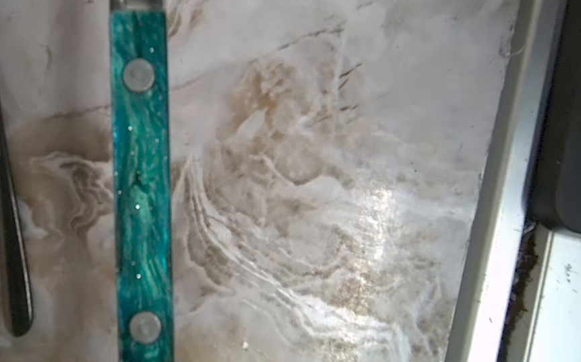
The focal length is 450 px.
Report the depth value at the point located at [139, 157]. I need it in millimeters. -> 79mm
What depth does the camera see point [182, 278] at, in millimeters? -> 158mm
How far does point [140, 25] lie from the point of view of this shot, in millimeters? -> 79mm
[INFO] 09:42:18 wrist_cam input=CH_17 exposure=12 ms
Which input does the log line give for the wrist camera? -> The log gives the input as CH_17.
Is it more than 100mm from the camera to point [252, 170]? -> yes
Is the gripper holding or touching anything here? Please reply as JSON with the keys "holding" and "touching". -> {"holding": null, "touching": null}
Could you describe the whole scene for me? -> The view looks down on a shiny surface with a white, grey and brown marble pattern, and a bright patch of reflected light on it. A swirly teal handle with two round, silvery rivets runs up and down the left side, and part of a slim dark object shows at the left edge. Along the right side there is a silvery metal edge with darker parts beside it.
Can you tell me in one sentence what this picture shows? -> A glossy teal handle with two round silvery rivets lies on a marble-patterned surface, with a dark slim object at the left edge and metal edging on the right.
